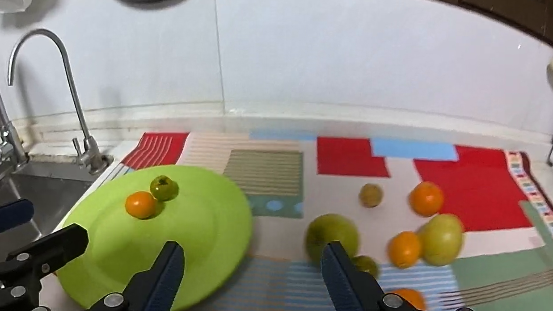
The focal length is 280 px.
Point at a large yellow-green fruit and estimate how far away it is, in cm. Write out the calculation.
Location: (329, 228)
Edges: (304, 241), (358, 232)
Size in pixels = √((358 − 304)² + (241 − 232)²) = 55 px
Physical size ≈ 4.8 cm
Distance = focal length × physical size / size in pixels = 280 × 4.8 / 55 = 24.4 cm
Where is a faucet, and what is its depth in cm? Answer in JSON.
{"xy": [90, 157], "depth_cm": 40.8}
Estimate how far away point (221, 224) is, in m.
0.279
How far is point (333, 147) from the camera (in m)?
0.399
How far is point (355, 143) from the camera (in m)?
0.401
